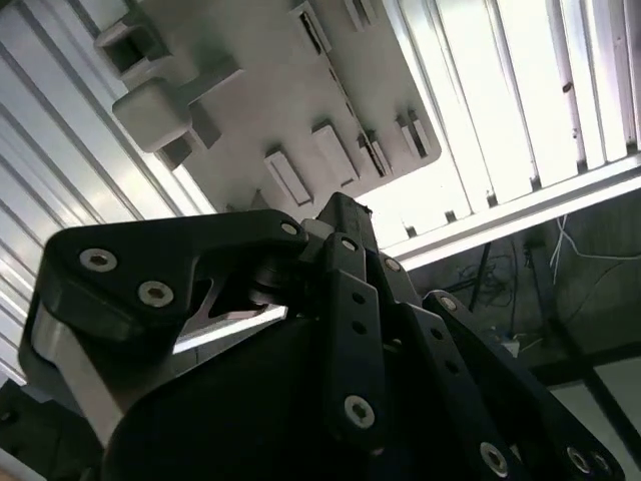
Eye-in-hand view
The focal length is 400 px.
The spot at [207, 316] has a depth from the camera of 102 mm.
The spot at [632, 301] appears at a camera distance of 1445 mm.
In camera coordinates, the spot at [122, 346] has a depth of 72 mm.
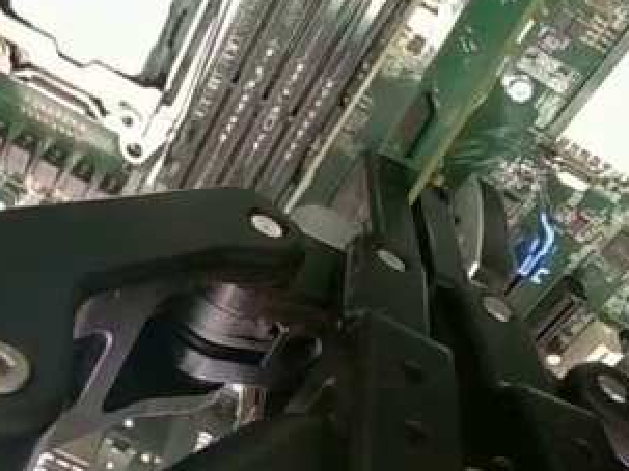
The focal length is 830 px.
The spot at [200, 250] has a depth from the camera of 105 mm.
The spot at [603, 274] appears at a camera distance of 272 mm.
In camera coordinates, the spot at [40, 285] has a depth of 86 mm.
